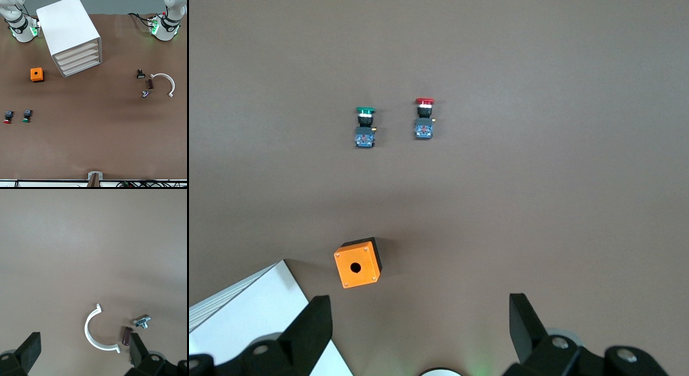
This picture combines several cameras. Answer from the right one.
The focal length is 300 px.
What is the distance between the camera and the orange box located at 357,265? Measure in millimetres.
Approx. 625 millimetres.
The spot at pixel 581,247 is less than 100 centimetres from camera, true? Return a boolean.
True
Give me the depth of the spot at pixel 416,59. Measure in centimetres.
Approx. 61 centimetres.
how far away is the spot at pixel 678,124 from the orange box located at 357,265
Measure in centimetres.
Approx. 73 centimetres.
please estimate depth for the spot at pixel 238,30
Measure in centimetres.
Approx. 60 centimetres.
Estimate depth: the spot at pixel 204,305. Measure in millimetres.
Approx. 578 millimetres.
